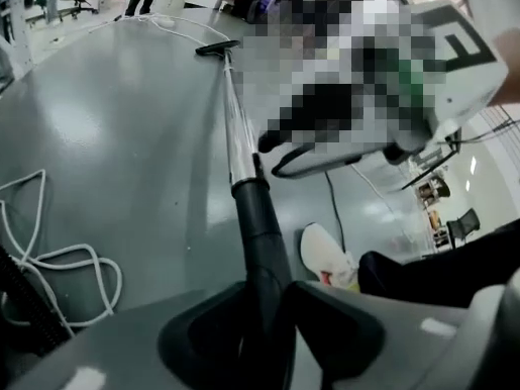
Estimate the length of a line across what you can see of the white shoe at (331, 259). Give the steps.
Real span ≈ 8.2 cm
Opposite edges: (317, 275), (342, 249)
Apparent span = √((342 − 317)² + (275 − 249)²) = 36 px
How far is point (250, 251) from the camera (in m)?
0.11
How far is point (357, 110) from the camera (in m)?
0.09
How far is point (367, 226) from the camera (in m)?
0.56
